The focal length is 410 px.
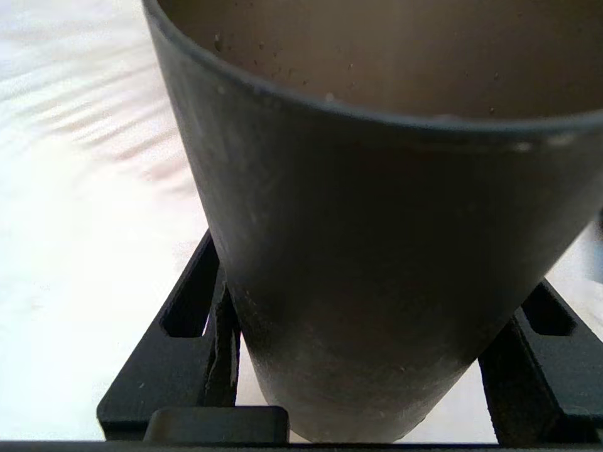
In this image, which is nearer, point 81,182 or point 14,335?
point 14,335

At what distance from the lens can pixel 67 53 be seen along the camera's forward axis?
1.022 ft

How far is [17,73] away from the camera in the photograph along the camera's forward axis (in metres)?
0.283

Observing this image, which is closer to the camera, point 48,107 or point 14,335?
point 14,335

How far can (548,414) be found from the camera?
74 millimetres

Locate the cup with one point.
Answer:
(388, 252)

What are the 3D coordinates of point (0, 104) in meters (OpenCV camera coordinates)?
(-0.186, -0.075, 0.260)

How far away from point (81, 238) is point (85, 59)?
174 millimetres

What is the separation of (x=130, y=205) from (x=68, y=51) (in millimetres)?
166

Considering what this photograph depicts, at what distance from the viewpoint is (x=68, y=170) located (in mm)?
236

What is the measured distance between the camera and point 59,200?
0.221m

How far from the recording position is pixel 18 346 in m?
0.169

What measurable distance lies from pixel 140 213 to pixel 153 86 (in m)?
0.128

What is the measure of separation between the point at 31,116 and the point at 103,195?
8.3 centimetres

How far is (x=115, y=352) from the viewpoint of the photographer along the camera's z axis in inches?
6.91

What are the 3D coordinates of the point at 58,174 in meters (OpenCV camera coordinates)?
(-0.136, -0.029, 0.234)

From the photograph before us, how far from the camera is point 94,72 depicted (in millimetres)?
304

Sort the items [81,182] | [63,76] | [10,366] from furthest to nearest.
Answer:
[63,76], [81,182], [10,366]
